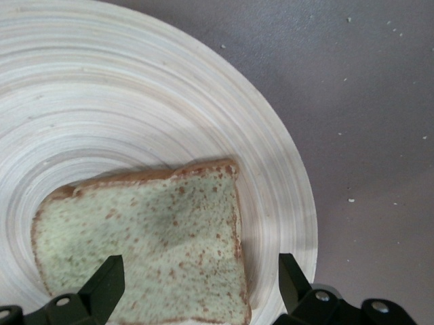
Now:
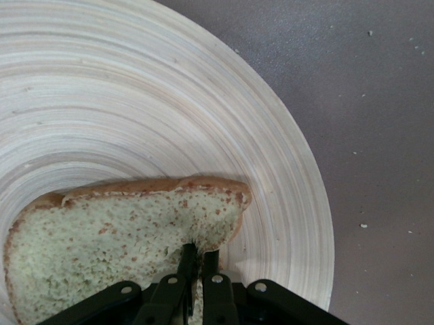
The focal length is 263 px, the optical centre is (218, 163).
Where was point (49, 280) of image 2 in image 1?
[70, 260]
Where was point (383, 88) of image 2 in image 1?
[364, 71]
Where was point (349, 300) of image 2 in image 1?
[341, 268]
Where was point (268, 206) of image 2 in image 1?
[256, 186]
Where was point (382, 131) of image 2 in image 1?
[364, 112]
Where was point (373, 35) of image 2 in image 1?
[352, 21]
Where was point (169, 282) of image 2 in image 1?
on the gripper
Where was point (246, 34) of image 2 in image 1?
[231, 30]
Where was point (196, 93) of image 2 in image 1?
[185, 91]
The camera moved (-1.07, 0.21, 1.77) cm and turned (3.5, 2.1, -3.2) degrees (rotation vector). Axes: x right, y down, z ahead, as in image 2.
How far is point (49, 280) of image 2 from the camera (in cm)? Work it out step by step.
Match in image 1: (70, 260)
Lens distortion: small
Without the rotation = (70, 260) rotated by (-3.5, -2.1, 3.2) degrees = (47, 272)
Disparity in y = 272 − 280 = -8 px, too small to triangulate
Depth by eye ≈ 15.3 cm
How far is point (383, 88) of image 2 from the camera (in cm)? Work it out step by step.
Match in image 1: (364, 71)
Lens distortion: small
Without the rotation = (364, 71) rotated by (-3.5, -2.1, 3.2) degrees = (353, 98)
Disparity in x = 353 − 383 = -30 px
Pixels from centre = 353 − 218 = 135 px
Depth = (focal length × move right − pixels from centre × move ahead) ÷ disparity = (263 × (-1.07) − 135 × 1.77) ÷ (-30) = (-281.41 − 238.95) ÷ (-30) = -520.36 ÷ (-30) = 17.3 cm
